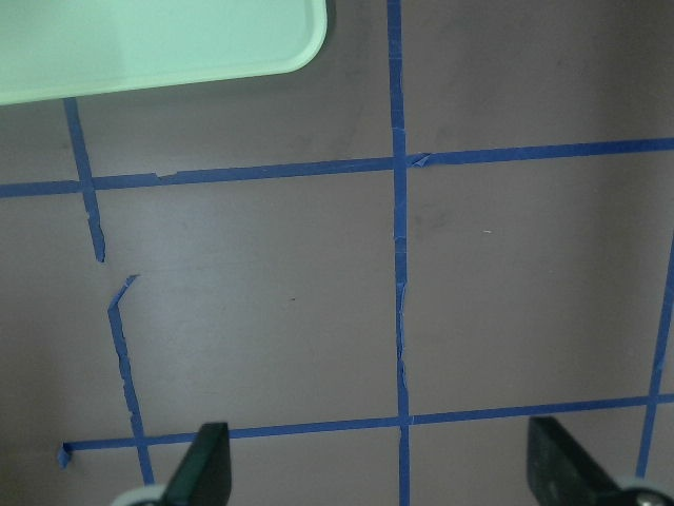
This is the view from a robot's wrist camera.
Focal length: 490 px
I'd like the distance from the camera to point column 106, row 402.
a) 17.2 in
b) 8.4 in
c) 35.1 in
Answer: a
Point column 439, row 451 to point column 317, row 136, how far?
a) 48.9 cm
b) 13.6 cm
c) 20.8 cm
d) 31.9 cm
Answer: d
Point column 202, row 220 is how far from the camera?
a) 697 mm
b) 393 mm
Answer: b
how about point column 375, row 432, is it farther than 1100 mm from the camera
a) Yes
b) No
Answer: b
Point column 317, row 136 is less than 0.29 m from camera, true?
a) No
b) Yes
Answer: a
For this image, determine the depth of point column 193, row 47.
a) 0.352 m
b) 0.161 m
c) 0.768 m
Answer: a
